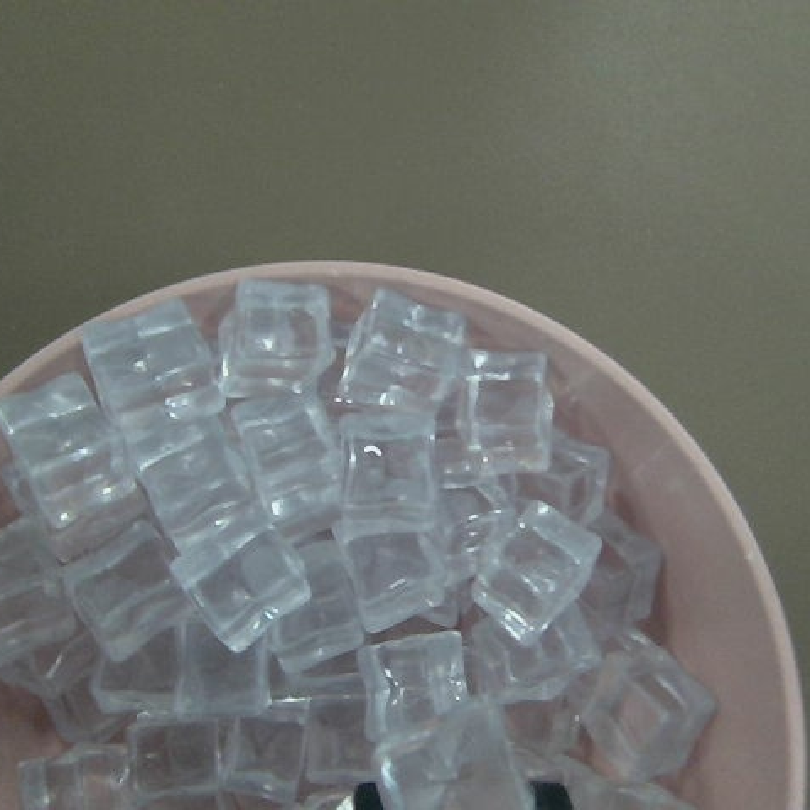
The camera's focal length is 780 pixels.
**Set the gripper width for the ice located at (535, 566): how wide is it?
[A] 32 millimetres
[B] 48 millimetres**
A

